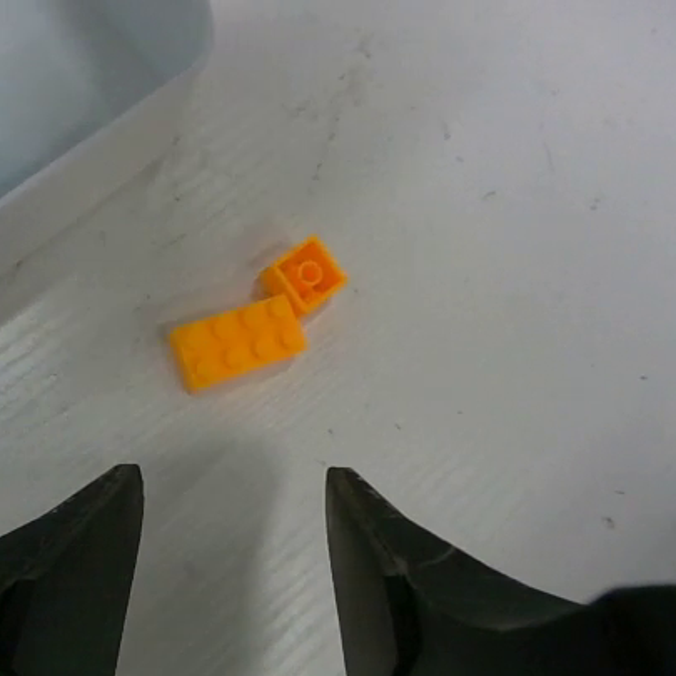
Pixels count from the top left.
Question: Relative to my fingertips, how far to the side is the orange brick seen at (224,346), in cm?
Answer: 0.5 centimeters to the left

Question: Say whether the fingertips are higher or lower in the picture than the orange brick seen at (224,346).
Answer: lower

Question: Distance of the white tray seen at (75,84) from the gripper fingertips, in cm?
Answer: 10.8 centimeters

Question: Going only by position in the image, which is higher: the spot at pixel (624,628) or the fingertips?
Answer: the fingertips

